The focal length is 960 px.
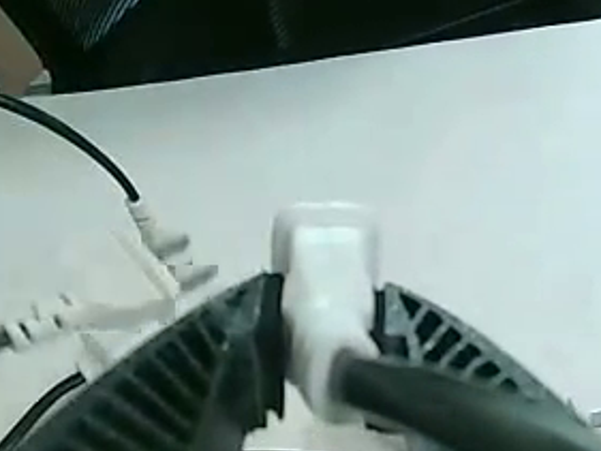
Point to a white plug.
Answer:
[321, 272]

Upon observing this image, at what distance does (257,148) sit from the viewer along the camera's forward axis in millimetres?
448

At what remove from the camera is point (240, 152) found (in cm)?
45.0

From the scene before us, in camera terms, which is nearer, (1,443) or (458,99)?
(1,443)

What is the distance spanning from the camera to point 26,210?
1.488ft

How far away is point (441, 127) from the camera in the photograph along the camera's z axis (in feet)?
1.397

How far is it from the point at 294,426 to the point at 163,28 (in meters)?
0.458

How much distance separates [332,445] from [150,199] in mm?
172

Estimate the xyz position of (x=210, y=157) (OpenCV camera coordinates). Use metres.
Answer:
(-0.042, -0.032, 0.452)

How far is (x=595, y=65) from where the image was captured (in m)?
0.433

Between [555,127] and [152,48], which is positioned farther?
[152,48]

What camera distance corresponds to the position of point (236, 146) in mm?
454

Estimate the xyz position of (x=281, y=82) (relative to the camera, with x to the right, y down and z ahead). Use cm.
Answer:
(-1.0, -7.4, 49.3)

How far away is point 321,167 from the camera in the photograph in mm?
424

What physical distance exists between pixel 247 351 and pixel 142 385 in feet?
0.051

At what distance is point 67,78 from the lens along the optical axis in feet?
2.591

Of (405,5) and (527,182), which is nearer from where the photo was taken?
(527,182)

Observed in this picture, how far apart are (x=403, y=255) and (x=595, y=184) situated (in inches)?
3.18
